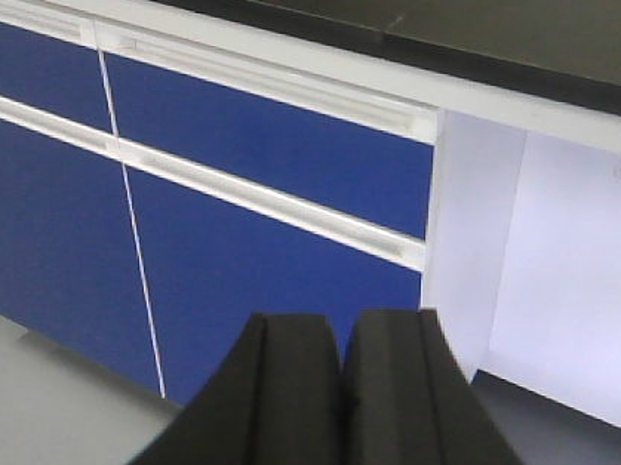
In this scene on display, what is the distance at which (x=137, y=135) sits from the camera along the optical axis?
2.811 feet

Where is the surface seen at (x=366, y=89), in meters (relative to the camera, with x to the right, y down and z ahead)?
(0.051, -0.129, 0.649)

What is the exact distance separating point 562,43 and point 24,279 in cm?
93.0

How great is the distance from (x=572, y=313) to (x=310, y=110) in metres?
0.59

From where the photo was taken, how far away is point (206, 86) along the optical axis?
29.69 inches

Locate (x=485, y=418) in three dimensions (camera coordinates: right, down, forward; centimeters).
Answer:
(2.1, 2.2, 8.8)

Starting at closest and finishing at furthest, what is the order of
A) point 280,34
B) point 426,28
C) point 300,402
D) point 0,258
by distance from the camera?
point 300,402, point 426,28, point 280,34, point 0,258

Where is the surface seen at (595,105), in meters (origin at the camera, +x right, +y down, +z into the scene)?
(0.208, -0.092, 0.523)

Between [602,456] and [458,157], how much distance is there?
0.65m

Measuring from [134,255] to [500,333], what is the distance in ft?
1.91

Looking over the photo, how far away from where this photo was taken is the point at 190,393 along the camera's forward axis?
1.12 meters

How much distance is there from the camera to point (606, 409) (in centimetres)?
113.9

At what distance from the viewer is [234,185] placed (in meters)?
0.81

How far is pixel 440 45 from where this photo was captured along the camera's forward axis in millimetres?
564

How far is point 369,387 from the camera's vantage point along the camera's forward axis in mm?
94

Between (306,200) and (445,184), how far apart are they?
0.510 feet

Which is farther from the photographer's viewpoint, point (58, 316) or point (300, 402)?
point (58, 316)

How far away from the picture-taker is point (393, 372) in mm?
98

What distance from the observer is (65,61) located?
849mm

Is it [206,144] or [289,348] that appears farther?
[206,144]

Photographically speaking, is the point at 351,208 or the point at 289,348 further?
the point at 351,208

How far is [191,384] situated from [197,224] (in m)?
0.32

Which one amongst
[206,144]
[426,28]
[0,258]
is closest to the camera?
[426,28]
